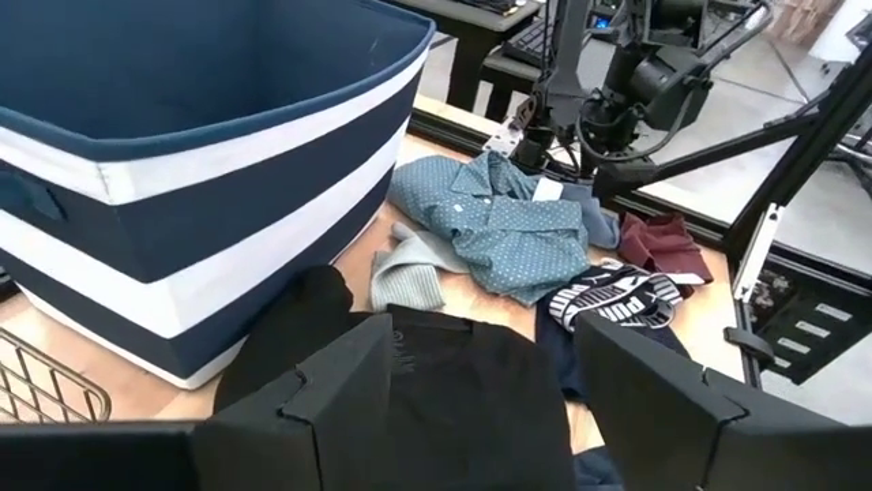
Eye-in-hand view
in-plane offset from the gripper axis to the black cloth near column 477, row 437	right: 1.9 centimetres, down: 19.4 centimetres
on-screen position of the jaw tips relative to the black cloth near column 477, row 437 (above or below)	above
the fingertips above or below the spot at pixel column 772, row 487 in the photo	above
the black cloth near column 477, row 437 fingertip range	26.0 centimetres
